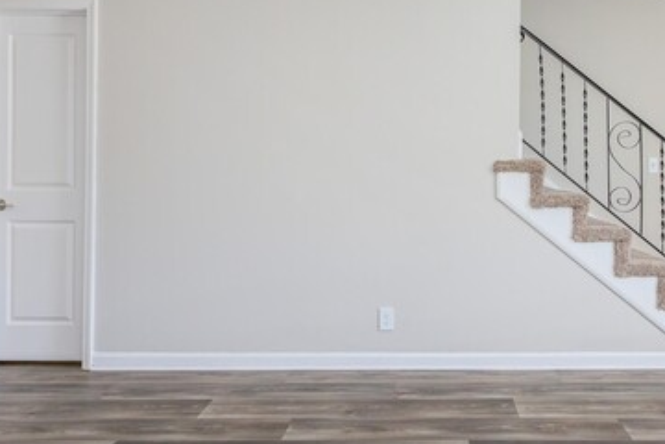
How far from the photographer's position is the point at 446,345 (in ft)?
13.2

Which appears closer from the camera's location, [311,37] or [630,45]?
[311,37]

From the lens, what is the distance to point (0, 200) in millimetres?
4325

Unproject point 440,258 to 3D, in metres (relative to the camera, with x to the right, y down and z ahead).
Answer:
(0.64, 0.21, 3.98)

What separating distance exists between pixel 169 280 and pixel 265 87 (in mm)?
1253

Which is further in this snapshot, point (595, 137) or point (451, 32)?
point (595, 137)

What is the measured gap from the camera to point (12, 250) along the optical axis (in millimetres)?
4378

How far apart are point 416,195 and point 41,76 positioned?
2.36 metres

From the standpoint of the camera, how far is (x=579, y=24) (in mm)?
5007

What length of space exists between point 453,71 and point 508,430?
1.98 meters

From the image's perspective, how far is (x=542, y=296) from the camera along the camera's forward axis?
3.93 m

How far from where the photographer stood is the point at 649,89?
4987mm

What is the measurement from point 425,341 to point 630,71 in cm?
272

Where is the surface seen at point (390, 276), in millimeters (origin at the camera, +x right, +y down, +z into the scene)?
(349, 314, 4022)

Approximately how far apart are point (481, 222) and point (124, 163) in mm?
2106

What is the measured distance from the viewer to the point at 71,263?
14.3 ft

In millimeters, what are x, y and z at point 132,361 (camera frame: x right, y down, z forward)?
(-1147, 800, 4231)

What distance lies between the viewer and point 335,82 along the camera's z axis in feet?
13.0

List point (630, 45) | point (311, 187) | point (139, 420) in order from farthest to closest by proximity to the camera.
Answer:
point (630, 45) > point (311, 187) > point (139, 420)

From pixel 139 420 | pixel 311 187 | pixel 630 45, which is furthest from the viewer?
pixel 630 45

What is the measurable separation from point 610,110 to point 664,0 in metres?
0.96

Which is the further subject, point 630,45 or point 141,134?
point 630,45

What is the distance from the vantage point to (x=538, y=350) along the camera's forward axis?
3.95m
